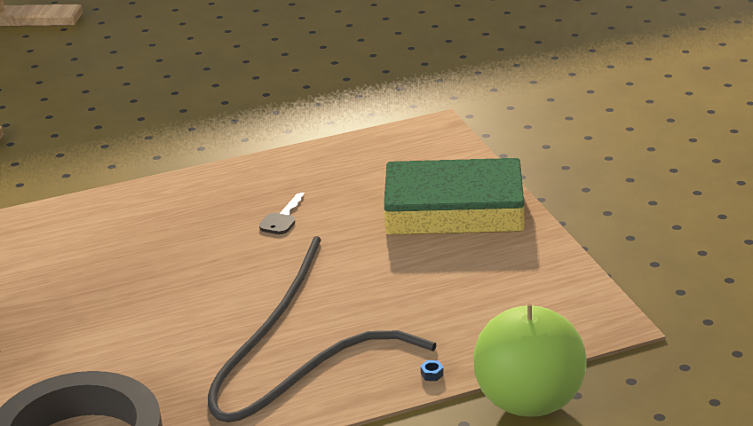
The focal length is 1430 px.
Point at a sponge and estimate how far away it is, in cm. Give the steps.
Location: (454, 196)
Opposite edges: (384, 198), (523, 194)
Span in the image = sqrt((523 - 384)^2 + (198 - 194)^2) = 139 px
Actual span ≈ 10.1 cm
Depth = focal length * actual span / span in the image = 1430 * 10.1 / 139 = 103.9 cm
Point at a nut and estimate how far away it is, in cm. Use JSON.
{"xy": [431, 370], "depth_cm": 91.3}
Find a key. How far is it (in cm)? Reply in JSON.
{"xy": [281, 218], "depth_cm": 107.6}
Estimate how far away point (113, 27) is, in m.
1.417
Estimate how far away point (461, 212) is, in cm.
103.9
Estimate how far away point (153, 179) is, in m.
1.145
